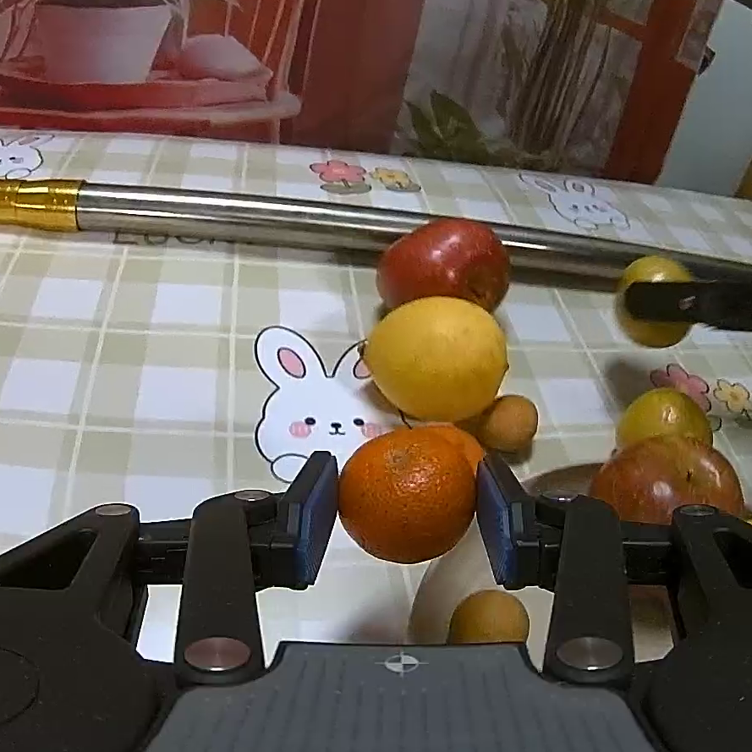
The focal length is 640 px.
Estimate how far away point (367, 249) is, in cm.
36.0
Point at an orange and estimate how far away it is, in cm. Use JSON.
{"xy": [408, 487], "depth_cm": 13.2}
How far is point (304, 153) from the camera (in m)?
0.468
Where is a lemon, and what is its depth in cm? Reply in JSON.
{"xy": [436, 354], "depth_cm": 25.5}
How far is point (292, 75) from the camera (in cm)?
60.9
